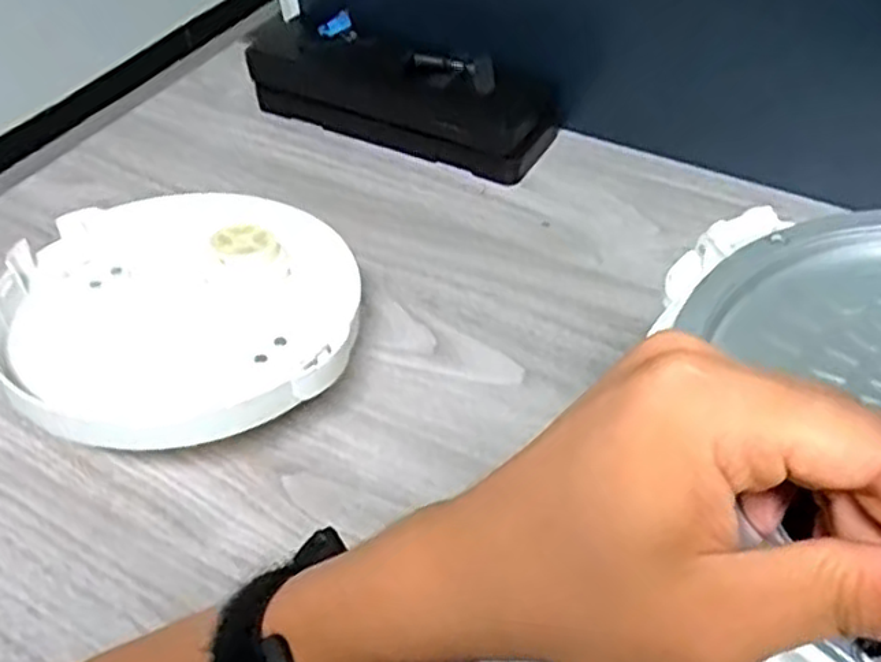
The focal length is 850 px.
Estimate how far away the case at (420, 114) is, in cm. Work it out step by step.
Endpoints: (246, 50), (551, 143)
Physical span ≈ 25.0 cm
Span in pixels = sqrt((551 - 246)^2 + (143 - 50)^2) = 319 px
Distance from the camera = focal length * physical span / span in pixels = 850 * 25.0 / 319 = 66.6 cm
